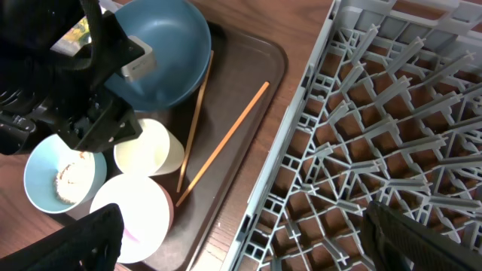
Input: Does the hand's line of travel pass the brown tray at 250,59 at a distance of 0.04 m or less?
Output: Yep.
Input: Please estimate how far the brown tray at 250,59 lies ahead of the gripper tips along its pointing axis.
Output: 0.355 m.
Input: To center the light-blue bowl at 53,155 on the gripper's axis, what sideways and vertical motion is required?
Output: Left: 0.305 m, then down: 0.124 m.
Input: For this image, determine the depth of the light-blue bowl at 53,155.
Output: 0.395 m.
